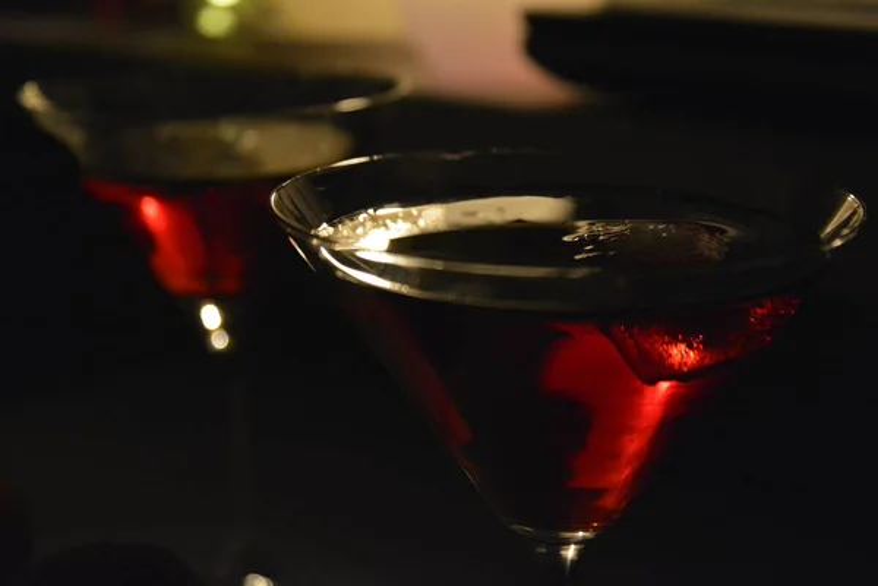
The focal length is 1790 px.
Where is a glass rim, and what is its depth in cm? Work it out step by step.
Location: (329, 107)
Opposite edges: (19, 104), (409, 93)
Apparent size = √((409 - 19)² + (104 - 93)²) = 390 px
Real size ≈ 10.6 cm
Distance from the camera = focal length × real size / apparent size = 1790 × 10.6 / 390 = 48.7 cm
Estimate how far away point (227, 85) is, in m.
0.546
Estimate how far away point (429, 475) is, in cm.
48.3
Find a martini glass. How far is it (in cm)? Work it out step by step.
Location: (558, 309)
Opposite edges: (303, 257), (782, 327)
Apparent size = √((782 - 303)² + (327 - 257)²) = 484 px
Real size ≈ 9.4 cm
Distance from the camera = focal length × real size / apparent size = 1790 × 9.4 / 484 = 34.8 cm
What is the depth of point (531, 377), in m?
0.333
